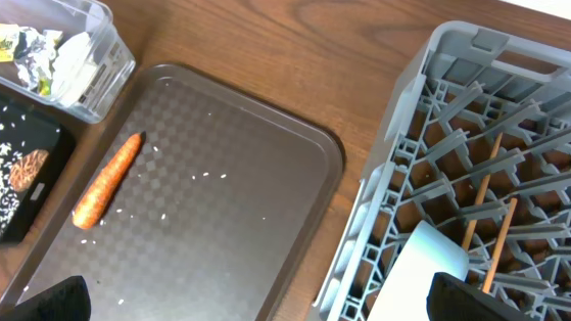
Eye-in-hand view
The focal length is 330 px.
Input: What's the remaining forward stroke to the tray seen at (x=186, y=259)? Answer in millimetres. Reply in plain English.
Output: The tray seen at (x=186, y=259) lies ahead of the gripper tips, along the gripper axis, by 254 mm.
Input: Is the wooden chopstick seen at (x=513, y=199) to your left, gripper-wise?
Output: No
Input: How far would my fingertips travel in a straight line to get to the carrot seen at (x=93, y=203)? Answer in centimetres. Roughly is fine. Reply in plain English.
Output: The distance from the fingertips to the carrot seen at (x=93, y=203) is 37 cm.
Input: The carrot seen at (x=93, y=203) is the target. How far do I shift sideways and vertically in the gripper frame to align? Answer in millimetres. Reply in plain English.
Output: To line the gripper up with the carrot seen at (x=93, y=203) in its own frame, it should move 203 mm to the left and 120 mm down.
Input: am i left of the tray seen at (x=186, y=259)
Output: No
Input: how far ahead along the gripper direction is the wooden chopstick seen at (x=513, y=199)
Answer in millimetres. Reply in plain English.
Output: Only counting the approach direction, the wooden chopstick seen at (x=513, y=199) is forward of the fingertip plane by 241 mm.
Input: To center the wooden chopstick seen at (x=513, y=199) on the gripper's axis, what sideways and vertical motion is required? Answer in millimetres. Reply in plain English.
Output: Aligning the claw with the wooden chopstick seen at (x=513, y=199) in the gripper's own frame takes 269 mm to the right and 92 mm down.
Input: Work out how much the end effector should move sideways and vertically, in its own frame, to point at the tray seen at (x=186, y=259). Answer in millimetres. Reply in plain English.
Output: In the gripper's frame, pointing the fingers straight at the tray seen at (x=186, y=259) calls for a shift of 90 mm to the left and 181 mm down.
